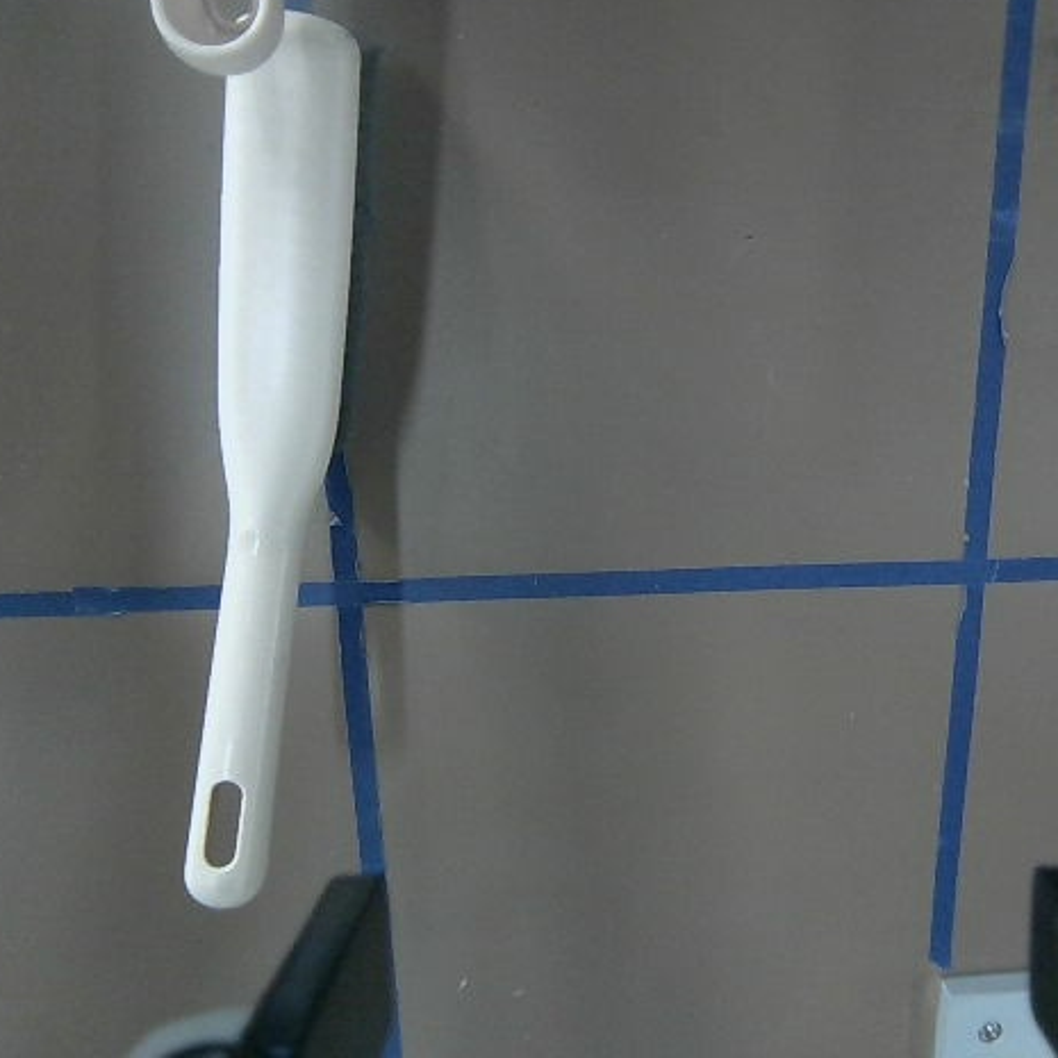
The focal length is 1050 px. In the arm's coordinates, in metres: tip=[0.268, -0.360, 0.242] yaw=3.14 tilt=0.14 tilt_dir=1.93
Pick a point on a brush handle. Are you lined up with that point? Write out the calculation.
Brush handle: pixel (290, 142)
Spot straight below the gripper: (627, 524)
Gap right in the image ~ -0.101 m
Gap up in the image ~ 0.133 m
Image right, in the arm's axes = (cos(yaw), sin(yaw)) = (cos(3.14), sin(3.14)) = (-1.000, 0.002)
Image up, in the arm's axes = (-sin(yaw), cos(yaw)) = (-0.002, -1.000)
Move = gap right * image right + gap up * image up = -0.101 * (-1.000, 0.002) + 0.133 * (-0.002, -1.000) = (0.101, -0.133) m
Goal = tip + move = (0.268, -0.360) + (0.101, -0.133) = (0.369, -0.493) m
Length of the move = sqrt(0.101**2 + (-0.133)**2) = 0.167 m
Lined up (within 0.02 m)? 0.167 >= 0.02, so no
